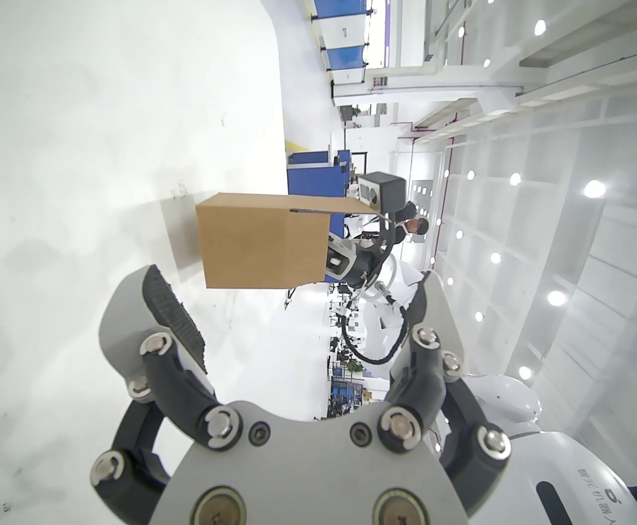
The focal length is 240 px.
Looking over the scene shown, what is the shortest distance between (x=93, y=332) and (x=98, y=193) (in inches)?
3.72

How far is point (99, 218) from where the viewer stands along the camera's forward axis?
0.511 ft

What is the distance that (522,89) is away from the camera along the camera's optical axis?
13.534ft

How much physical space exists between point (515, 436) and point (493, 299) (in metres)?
6.240

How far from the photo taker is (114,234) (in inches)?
6.62

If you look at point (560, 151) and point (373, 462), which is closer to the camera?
point (373, 462)

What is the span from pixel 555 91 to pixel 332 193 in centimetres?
502.8

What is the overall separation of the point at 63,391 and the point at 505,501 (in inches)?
20.58

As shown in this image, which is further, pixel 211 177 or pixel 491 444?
pixel 211 177

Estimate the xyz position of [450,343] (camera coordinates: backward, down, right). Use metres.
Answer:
(-0.086, 0.028, 0.051)

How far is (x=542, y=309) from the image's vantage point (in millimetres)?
4191

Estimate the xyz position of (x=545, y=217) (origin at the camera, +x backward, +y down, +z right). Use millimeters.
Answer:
(-4027, -927, 4224)

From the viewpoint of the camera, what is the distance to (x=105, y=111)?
0.505 ft

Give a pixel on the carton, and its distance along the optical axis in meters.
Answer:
[259,249], 0.214 meters

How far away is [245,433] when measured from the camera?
57 millimetres

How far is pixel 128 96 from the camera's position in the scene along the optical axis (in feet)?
0.561

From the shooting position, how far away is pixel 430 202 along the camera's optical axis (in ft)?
22.754

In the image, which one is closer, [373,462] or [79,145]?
[373,462]
